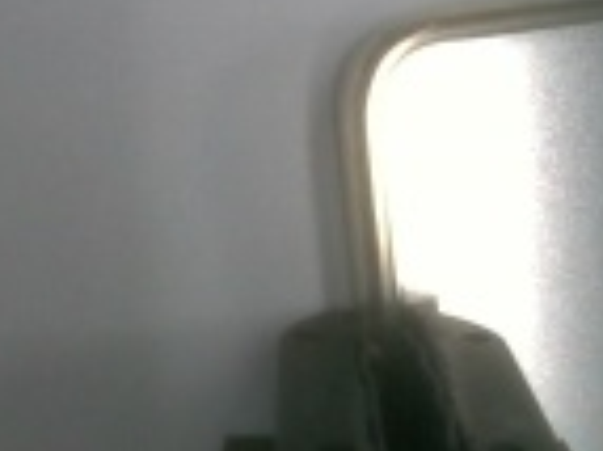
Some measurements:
Tell me how far it is between the spot at pixel (314, 402) and the spot at pixel (440, 187).
A: 2 cm
B: 4 cm
B
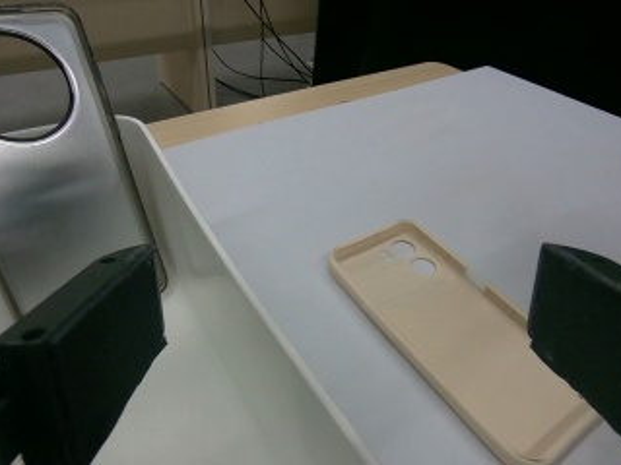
Tell me how far it is between the spot at pixel (468, 281) and the beige case at pixel (455, 340). A rough figure will do.
5 cm
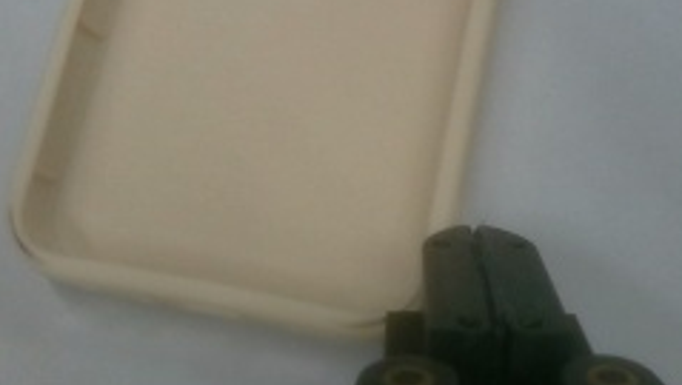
Tell me how far it is between the spot at pixel (178, 84) and the smooth beige plastic phone case at pixel (266, 92).
A: 3 cm
B: 2 cm
B
